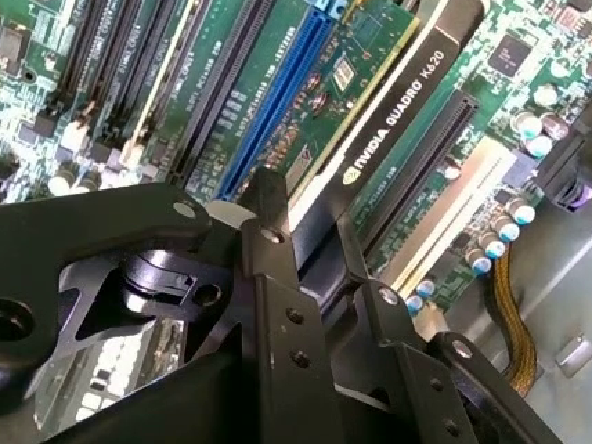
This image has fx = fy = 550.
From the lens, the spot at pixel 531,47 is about 19.6 cm away.
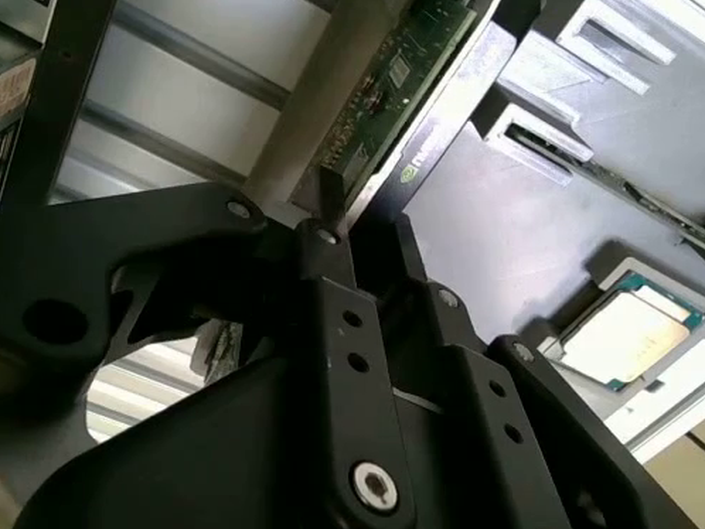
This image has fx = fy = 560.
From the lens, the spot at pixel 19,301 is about 6.5 cm away.
